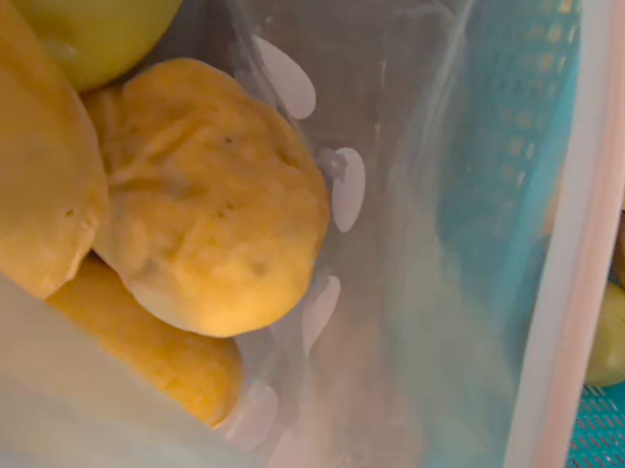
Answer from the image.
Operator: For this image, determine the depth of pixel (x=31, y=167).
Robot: 5.8 inches
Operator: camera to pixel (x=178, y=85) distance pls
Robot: 7.1 inches
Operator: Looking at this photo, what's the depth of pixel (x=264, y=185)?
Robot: 6.7 inches
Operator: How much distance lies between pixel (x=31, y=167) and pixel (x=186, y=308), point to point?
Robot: 1.8 inches
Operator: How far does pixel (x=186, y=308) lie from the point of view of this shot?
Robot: 6.7 inches
